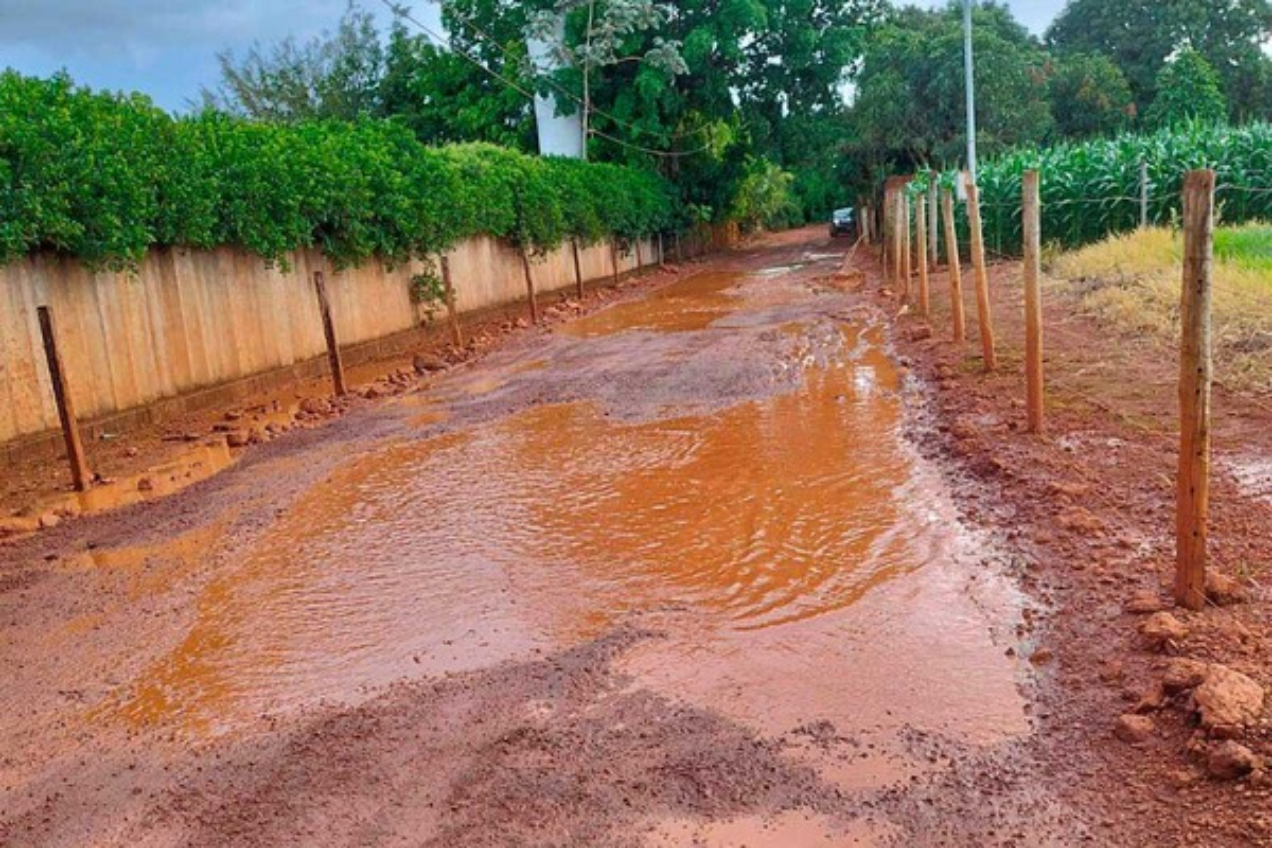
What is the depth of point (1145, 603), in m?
4.316
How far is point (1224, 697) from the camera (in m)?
3.356
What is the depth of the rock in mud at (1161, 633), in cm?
400.4
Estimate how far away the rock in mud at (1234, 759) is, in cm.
311.5
